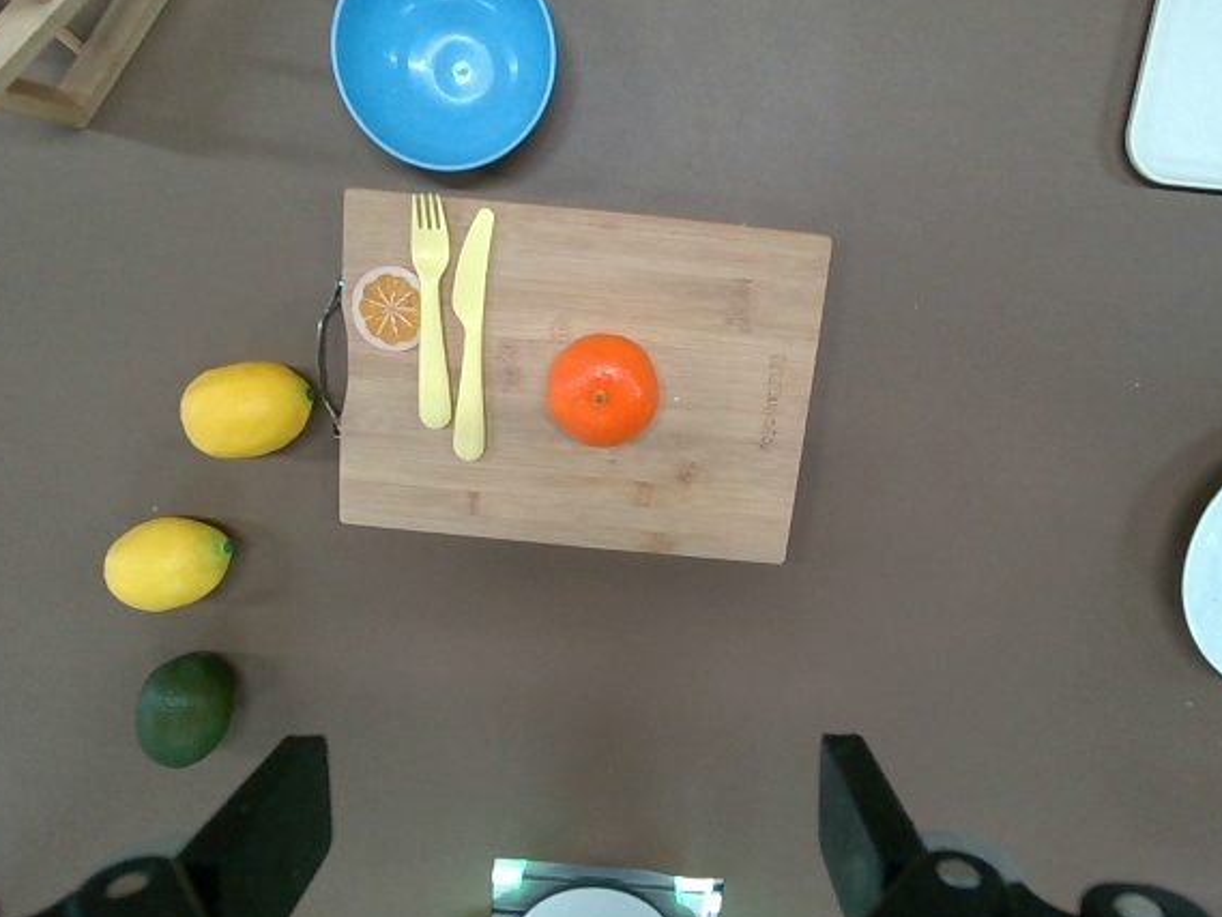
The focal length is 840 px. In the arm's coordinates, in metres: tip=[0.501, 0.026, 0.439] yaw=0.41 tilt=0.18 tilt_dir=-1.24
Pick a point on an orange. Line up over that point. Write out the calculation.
Orange: at (602, 385)
Where the gripper would land: (620, 376)
Error right in the image ~ -0.011 m
Error up in the image ~ -0.005 m
Image right, in the arm's axes = (cos(yaw), sin(yaw)) = (cos(0.41), sin(0.41)) = (0.917, 0.399)
Image up, in the arm's axes = (-sin(yaw), cos(yaw)) = (-0.399, 0.917)
Move = error right * image right + error up * image up = -0.011 * (0.917, 0.399) + (-0.005) * (-0.399, 0.917) = (-0.008, -0.009) m
Goal = tip + move = (0.501, 0.026) + (-0.008, -0.009) = (0.493, 0.017) m
Length of the move = sqrt((-0.008)**2 + (-0.009)**2) = 0.012 m
Lined up already (within 0.02 m)? 0.012 < 0.02, so yes
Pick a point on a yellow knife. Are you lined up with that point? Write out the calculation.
Yellow knife: at (473, 269)
Where the gripper would land: (620, 376)
Error right in the image ~ -0.099 m
Error up in the image ~ 0.065 m
Image right, in the arm's axes = (cos(yaw), sin(yaw)) = (cos(0.41), sin(0.41)) = (0.917, 0.399)
Image up, in the arm's axes = (-sin(yaw), cos(yaw)) = (-0.399, 0.917)
Move = error right * image right + error up * image up = -0.099 * (0.917, 0.399) + 0.065 * (-0.399, 0.917) = (-0.117, 0.020) m
Goal = tip + move = (0.501, 0.026) + (-0.117, 0.020) = (0.384, 0.046) m
Length of the move = sqrt((-0.117)**2 + 0.020**2) = 0.119 m
Lined up (within 0.02 m)? 0.119 >= 0.02, so no
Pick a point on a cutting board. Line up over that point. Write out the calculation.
Cutting board: at (720, 301)
Where the gripper would land: (620, 376)
Error right in the image ~ 0.069 m
Error up in the image ~ 0.039 m
Image right, in the arm's axes = (cos(yaw), sin(yaw)) = (cos(0.41), sin(0.41)) = (0.917, 0.399)
Image up, in the arm's axes = (-sin(yaw), cos(yaw)) = (-0.399, 0.917)
Move = error right * image right + error up * image up = 0.069 * (0.917, 0.399) + 0.039 * (-0.399, 0.917) = (0.048, 0.063) m
Goal = tip + move = (0.501, 0.026) + (0.048, 0.063) = (0.549, 0.089) m
Length of the move = sqrt(0.048**2 + 0.063**2) = 0.079 m
Lined up already (within 0.02 m)? 0.079 >= 0.02, so no
